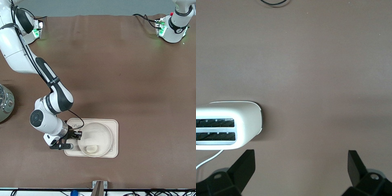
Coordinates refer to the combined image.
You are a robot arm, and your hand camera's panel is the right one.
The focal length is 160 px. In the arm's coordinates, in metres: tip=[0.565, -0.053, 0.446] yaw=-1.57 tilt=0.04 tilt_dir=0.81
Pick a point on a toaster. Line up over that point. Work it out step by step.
Toaster: pixel (218, 128)
Going straight down, the gripper lands at: (311, 108)
Error right in the picture ≈ -0.287 m
Error up in the picture ≈ -0.042 m
Picture right, in the arm's axes = (cos(yaw), sin(yaw)) = (cos(-1.57), sin(-1.57)) = (0.001, -1.000)
Picture up, in the arm's axes = (-sin(yaw), cos(yaw)) = (1.000, 0.001)
Move = error right * picture right + error up * picture up = -0.287 * (0.001, -1.000) + (-0.042) * (1.000, 0.001) = (-0.042, 0.287) m
New position = tip + move = (0.565, -0.053) + (-0.042, 0.287) = (0.523, 0.234) m
Distance to move = sqrt((-0.042)^2 + 0.287^2) = 0.290 m
Lined up before moving (within 0.02 m)? 0.290 >= 0.02, so no
